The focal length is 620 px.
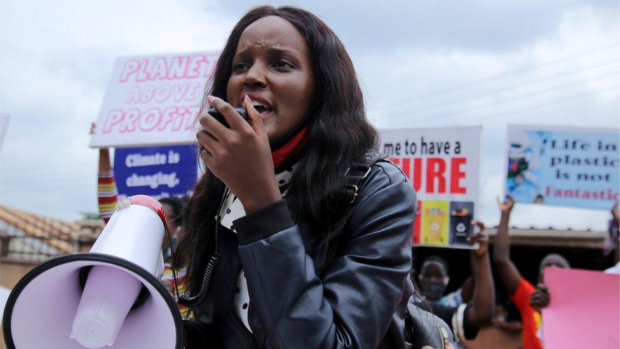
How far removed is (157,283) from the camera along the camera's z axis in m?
1.07

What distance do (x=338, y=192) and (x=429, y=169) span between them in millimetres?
3825

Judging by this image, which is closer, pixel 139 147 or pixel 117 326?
pixel 117 326

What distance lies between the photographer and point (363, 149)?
1.45 meters

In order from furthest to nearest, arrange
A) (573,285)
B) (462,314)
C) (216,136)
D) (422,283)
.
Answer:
(422,283) → (462,314) → (573,285) → (216,136)

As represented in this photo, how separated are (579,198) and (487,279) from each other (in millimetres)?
1796

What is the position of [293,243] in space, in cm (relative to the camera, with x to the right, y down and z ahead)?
(-3, 13, 112)

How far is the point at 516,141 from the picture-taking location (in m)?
5.50

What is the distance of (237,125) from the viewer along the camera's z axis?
1.12m

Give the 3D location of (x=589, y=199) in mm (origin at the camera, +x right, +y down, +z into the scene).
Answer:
(2472, 219, 5469)

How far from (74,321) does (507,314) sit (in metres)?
4.92

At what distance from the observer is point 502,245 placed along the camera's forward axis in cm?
472

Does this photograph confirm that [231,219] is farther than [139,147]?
No

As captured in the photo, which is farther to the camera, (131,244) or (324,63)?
(324,63)

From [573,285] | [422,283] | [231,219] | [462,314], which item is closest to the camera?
[231,219]

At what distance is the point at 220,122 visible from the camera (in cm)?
114

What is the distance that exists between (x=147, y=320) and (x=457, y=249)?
8075mm

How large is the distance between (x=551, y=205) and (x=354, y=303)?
16.1 ft

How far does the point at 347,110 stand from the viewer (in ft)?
4.88

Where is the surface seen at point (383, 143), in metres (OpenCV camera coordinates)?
(0.62, -0.26, 5.24)

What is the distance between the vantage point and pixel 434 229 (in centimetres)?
486

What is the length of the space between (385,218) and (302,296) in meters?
0.24

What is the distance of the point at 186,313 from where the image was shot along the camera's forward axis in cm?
157
